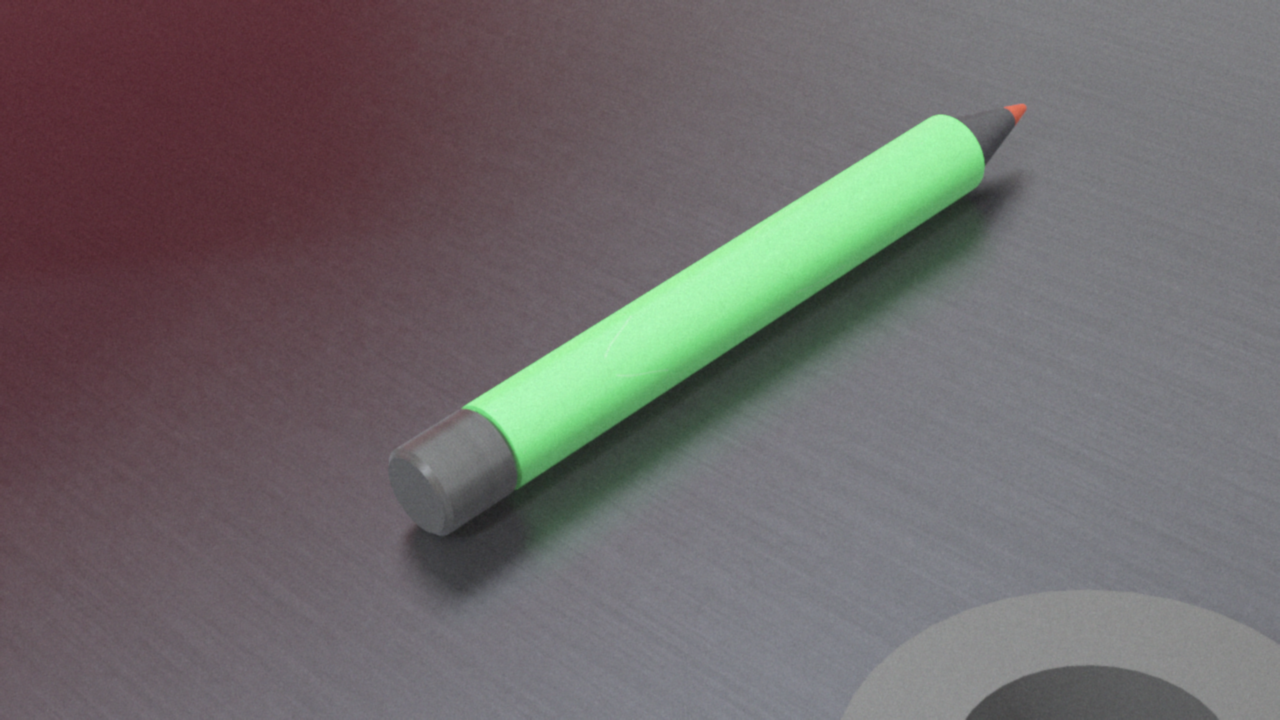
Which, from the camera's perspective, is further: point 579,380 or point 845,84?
point 845,84

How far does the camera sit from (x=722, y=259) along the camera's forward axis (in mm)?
353

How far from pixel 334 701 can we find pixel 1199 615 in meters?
0.117

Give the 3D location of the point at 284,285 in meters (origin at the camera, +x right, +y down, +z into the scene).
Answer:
(-0.065, -0.014, 0.393)

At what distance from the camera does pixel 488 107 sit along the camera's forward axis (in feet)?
1.452

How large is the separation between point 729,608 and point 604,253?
0.102m

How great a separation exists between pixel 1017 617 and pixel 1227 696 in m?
0.028

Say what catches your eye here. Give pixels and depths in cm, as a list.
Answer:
- marker [688,321]: 34.4 cm

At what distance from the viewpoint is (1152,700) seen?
0.845ft

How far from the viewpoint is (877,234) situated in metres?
0.368

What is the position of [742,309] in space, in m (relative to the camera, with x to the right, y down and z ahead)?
(0.017, -0.008, 0.350)

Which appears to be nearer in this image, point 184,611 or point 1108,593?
point 1108,593

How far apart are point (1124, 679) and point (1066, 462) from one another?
2.68 inches

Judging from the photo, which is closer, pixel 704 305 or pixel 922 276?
pixel 704 305

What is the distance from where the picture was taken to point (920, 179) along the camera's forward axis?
37.3 centimetres

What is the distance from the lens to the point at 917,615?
0.977ft

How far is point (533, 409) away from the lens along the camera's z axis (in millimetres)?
327

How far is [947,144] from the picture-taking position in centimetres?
37.8
